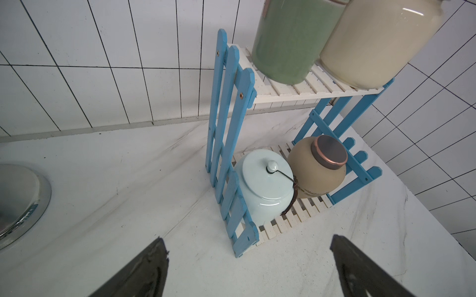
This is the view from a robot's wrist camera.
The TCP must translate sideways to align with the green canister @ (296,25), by 48 mm right.
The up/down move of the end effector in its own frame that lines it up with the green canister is 115 mm up.
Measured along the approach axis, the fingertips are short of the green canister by 129 mm.
